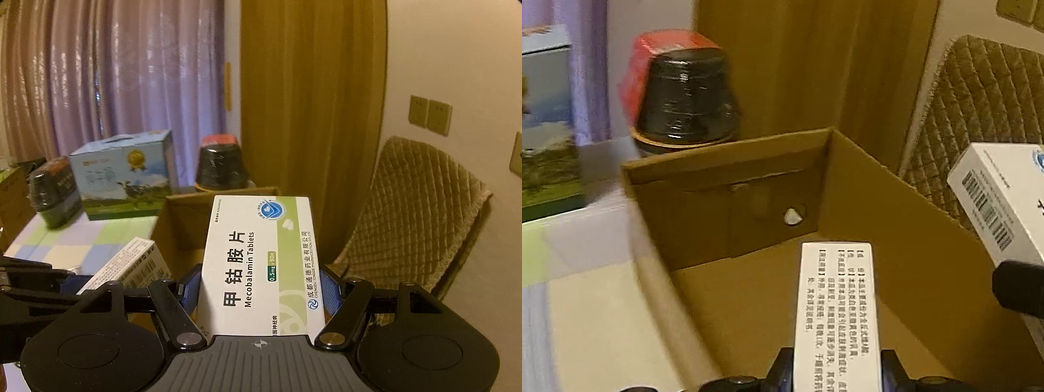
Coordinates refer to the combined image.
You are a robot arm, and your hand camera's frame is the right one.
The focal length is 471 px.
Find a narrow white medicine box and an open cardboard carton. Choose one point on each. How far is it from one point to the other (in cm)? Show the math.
Narrow white medicine box: pixel (838, 349), depth ~ 13.4 cm
Open cardboard carton: pixel (912, 236), depth ~ 39.9 cm
Difference in the image plane ~ 7.3 cm
Depth difference = 39.9 - 13.4 = 26.5 cm
Straight-line distance = sqrt(difference in the image plane**2 + depth difference**2) = sqrt(7.3**2 + 26.5**2) = 27.5 cm
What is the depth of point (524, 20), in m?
1.00
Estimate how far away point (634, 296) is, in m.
0.41
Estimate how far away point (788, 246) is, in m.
0.50
